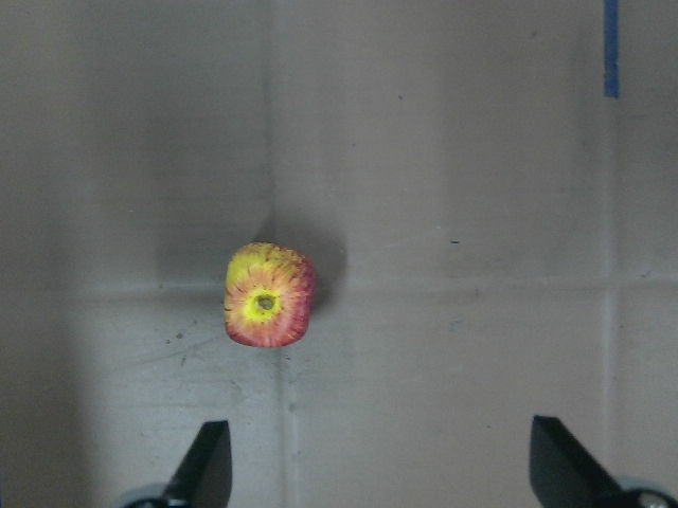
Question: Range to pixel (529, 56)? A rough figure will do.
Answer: 35 centimetres

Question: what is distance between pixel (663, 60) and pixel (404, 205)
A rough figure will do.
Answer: 21 centimetres

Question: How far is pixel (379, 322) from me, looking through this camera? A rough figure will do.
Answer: 36 centimetres

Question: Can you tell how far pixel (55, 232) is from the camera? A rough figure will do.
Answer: 37 centimetres

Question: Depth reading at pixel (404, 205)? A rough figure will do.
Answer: 36 centimetres

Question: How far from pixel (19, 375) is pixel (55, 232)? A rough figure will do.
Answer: 12 centimetres

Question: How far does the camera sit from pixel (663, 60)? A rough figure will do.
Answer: 35 centimetres

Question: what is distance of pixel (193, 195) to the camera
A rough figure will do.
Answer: 36 centimetres

